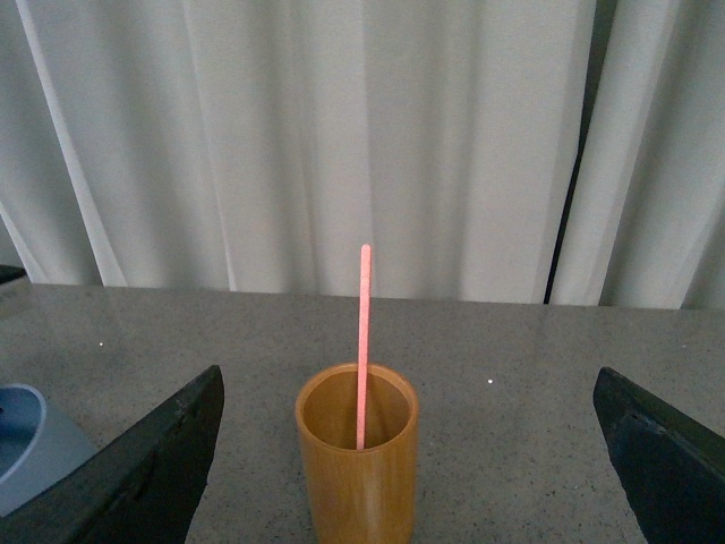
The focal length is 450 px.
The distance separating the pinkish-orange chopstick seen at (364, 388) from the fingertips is 0.227 meters.
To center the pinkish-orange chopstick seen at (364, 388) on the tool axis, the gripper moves 0.008 meters to the left and 0.158 meters down.
